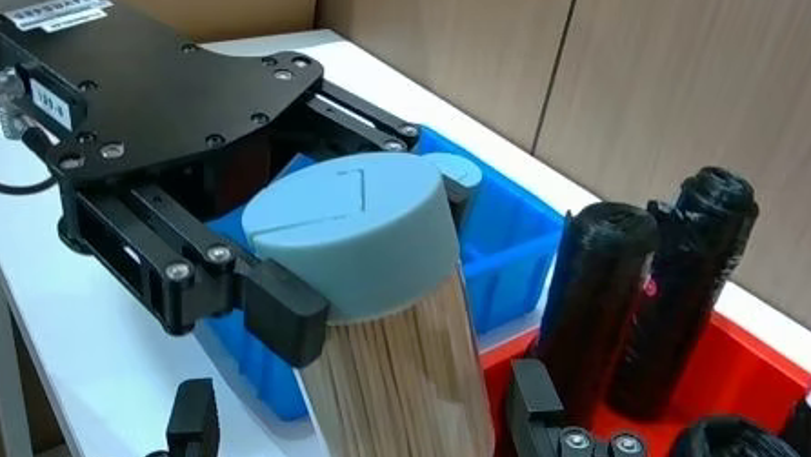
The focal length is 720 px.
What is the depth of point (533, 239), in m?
0.51
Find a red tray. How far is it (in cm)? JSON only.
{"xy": [735, 375], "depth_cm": 41.0}
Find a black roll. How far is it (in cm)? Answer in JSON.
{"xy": [610, 239], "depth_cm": 31.3}
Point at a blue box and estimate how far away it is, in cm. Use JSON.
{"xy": [520, 257], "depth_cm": 45.4}
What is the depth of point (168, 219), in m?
0.16
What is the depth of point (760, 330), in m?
0.53
